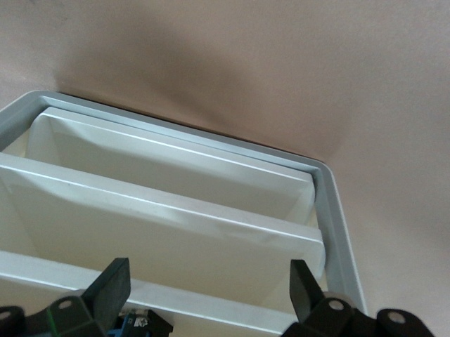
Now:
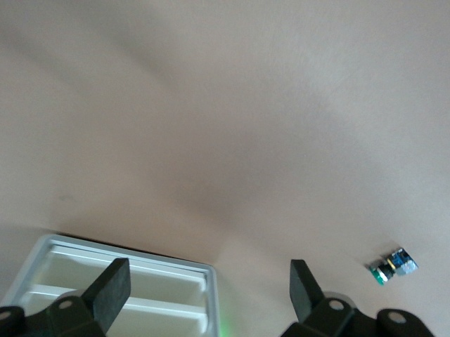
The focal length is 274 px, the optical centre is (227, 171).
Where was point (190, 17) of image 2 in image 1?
out of view
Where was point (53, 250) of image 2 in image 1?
[45, 113]
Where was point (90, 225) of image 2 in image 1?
[98, 66]
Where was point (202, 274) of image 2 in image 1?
[309, 175]
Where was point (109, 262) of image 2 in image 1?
[138, 140]
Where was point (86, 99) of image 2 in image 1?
out of view
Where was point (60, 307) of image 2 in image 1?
on the gripper
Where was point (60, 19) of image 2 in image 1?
out of view
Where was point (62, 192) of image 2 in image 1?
out of view
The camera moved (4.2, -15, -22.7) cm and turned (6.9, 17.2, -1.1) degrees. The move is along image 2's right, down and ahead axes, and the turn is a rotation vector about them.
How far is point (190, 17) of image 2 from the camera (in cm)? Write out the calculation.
Same point in image 1: out of view, so can't triangulate
Depth by eye ~ 26.8 cm
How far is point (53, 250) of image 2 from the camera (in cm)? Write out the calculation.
Same point in image 1: (45, 113)
Lens distortion: small
Without the rotation = (45, 113) rotated by (-6.9, -17.2, 1.1) degrees = (-100, 129)
Parallax in x = -100 - 53 = -153 px
Pixels from centre = -100 - 227 = -327 px
Depth = (focal length * move right - pixels from centre * move ahead) / parallax = (274 * 4.2 - (-327) * (-22.7)) / (-153) = (1150.8 - 7422.9) / (-153) = -6272.1 / (-153) = 41.0 cm
